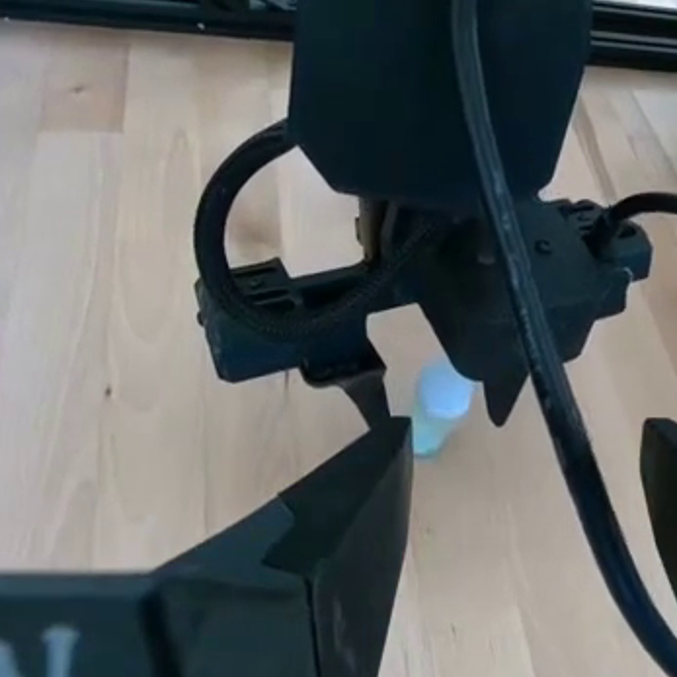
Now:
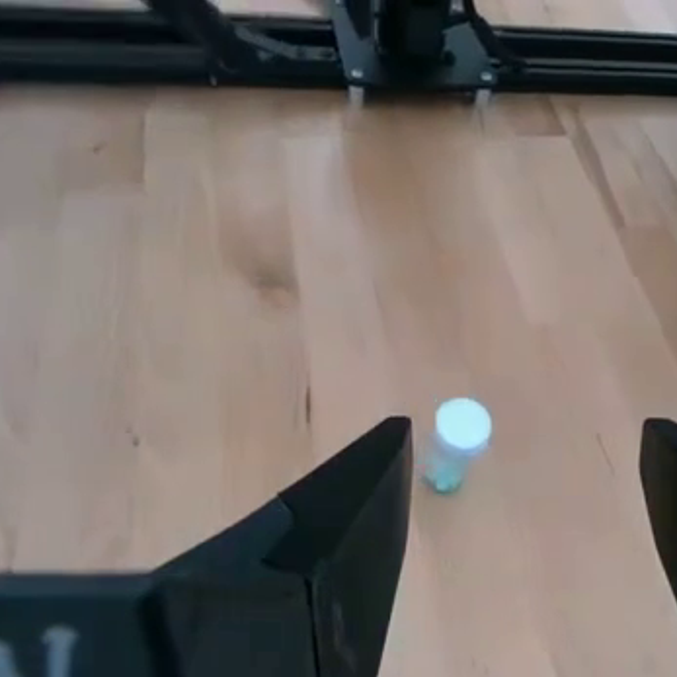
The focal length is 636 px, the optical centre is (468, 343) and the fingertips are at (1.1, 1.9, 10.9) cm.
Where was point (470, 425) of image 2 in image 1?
[453, 393]
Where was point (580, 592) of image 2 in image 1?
[559, 563]
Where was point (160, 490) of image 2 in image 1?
[134, 445]
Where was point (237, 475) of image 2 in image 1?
[214, 432]
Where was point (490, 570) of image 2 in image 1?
[469, 537]
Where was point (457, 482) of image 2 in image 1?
[437, 446]
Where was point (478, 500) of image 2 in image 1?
[460, 466]
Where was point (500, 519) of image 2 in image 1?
[482, 488]
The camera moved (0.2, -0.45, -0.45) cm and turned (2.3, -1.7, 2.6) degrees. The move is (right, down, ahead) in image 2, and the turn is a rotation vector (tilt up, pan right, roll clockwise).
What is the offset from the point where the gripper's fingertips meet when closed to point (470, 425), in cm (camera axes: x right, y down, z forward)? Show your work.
Match in image 1: (453, 393)
Lens distortion: small
With the camera's turn undone = (453, 393) rotated by (-2.3, 1.7, -2.6) degrees = (475, 419)
Disparity in y = 419 - 425 = -6 px, too small to triangulate
Depth ~ 29.8 cm
Right of the camera = (x - centre x) * depth / focal length = (470 - 468) * 29.8 / 636 = 0.1 cm
Down from the camera = (y - centre y) * depth / focal length = (425 - 343) * 29.8 / 636 = 3.8 cm
From the fingertips = (right, down, depth) - fingertips = (0.1, 3.8, 29.8) - (1.1, 1.9, 10.9) = (-1.0, 1.9, 18.9) cm
Between the fingers? no
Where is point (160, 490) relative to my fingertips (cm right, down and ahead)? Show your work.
Match in image 1: (134, 445)
Lens distortion: small
With the camera's turn undone = (134, 445) rotated by (-2.3, 1.7, -2.6) degrees = (161, 484)
Disparity in y = 484 - 490 = -6 px, too small to triangulate
Depth ~ 31.4 cm
Right of the camera ~ -15.3 cm
Down from the camera ~ 7.4 cm
From the fingertips = (right, down, depth) - fingertips = (-15.3, 7.4, 31.4) - (1.1, 1.9, 10.9) = (-16.4, 5.5, 20.5) cm
Between the fingers? no
